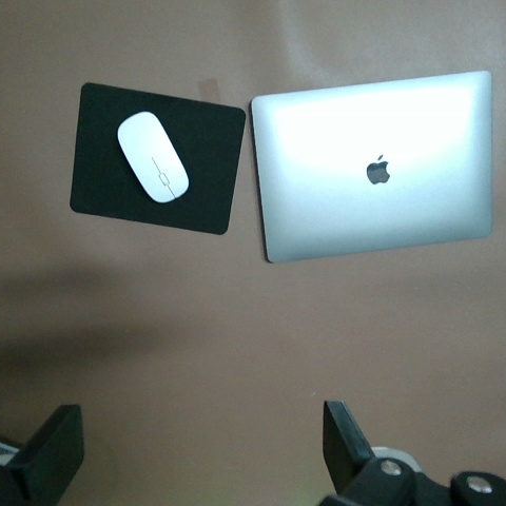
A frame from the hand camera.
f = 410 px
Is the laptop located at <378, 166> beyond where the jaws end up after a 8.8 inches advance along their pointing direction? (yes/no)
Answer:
yes
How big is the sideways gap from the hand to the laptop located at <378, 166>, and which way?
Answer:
right 8 inches
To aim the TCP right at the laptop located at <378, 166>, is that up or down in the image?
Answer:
up
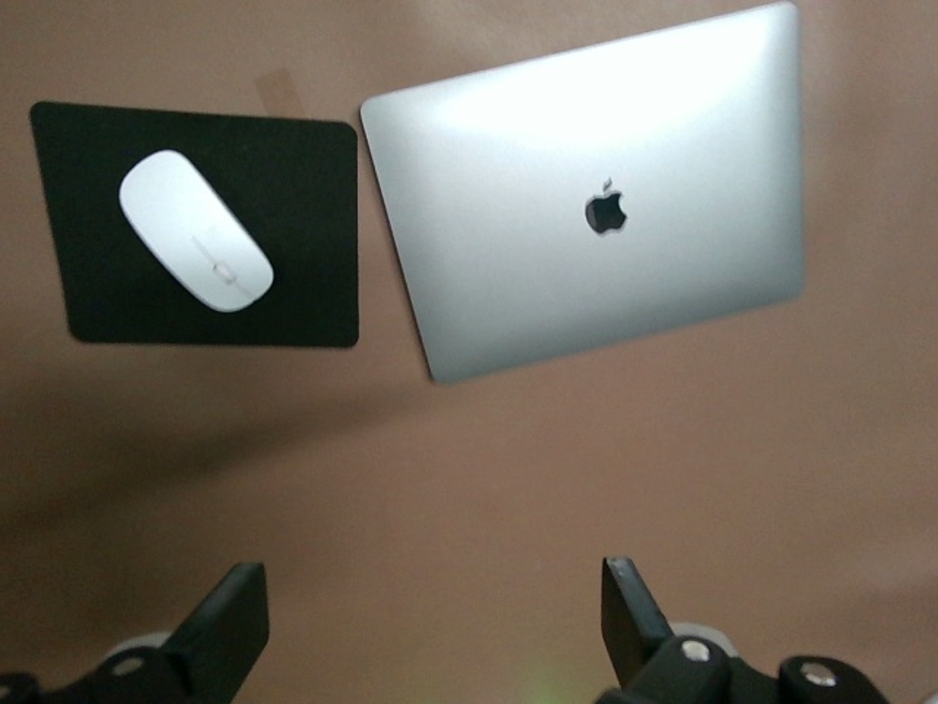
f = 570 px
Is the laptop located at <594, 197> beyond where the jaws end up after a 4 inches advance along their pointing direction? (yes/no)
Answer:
yes
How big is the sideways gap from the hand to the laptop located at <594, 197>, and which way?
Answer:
right 4 inches
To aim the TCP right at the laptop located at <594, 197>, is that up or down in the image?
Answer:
up
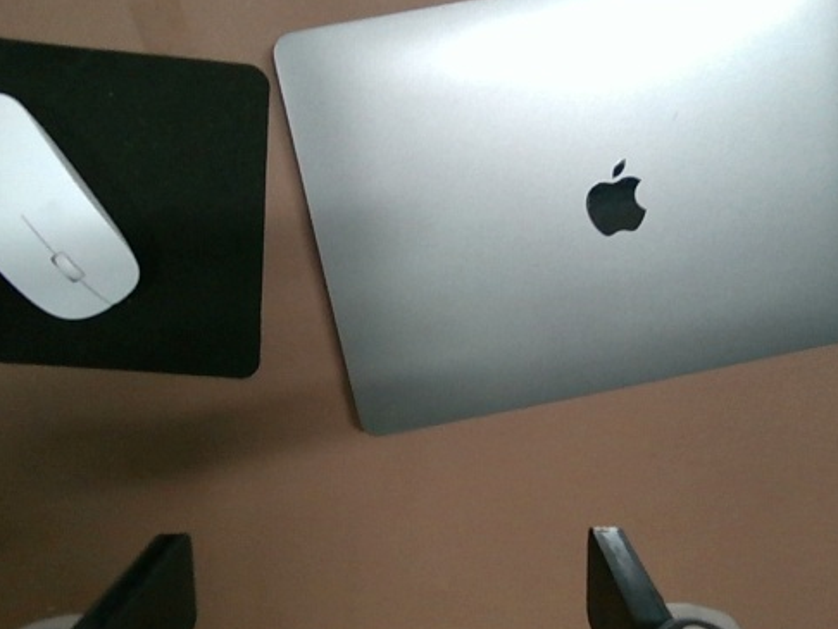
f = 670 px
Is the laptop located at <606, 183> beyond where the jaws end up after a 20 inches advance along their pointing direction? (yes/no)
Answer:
no
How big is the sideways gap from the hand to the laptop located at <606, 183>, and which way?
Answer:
right 4 inches
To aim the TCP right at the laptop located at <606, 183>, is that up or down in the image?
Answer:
up
